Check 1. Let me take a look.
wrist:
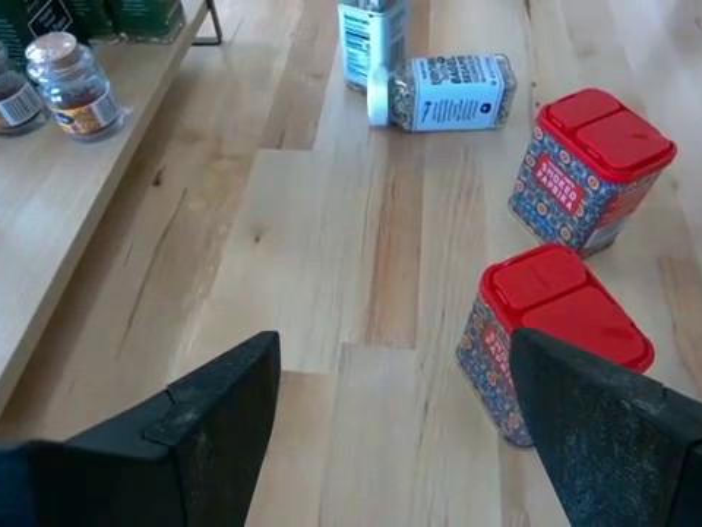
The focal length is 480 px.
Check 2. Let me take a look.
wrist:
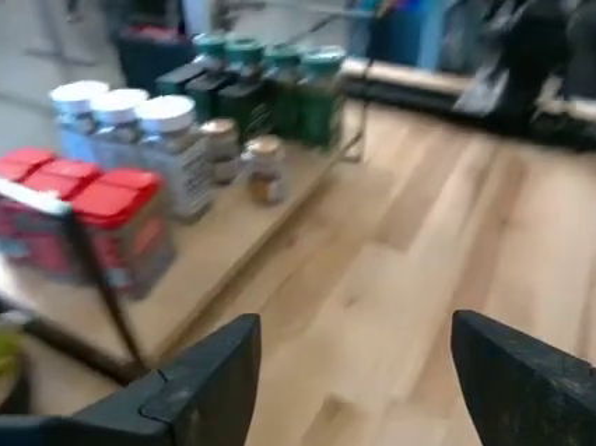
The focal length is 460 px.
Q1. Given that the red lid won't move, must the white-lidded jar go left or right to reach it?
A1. left

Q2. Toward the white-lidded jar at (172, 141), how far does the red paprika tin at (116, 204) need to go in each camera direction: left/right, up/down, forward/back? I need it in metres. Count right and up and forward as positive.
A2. (+0.019, +0.061, +0.068)

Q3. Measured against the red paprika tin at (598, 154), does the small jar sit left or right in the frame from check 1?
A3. left

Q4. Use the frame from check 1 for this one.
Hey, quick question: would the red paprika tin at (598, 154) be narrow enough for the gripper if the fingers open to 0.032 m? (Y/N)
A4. N

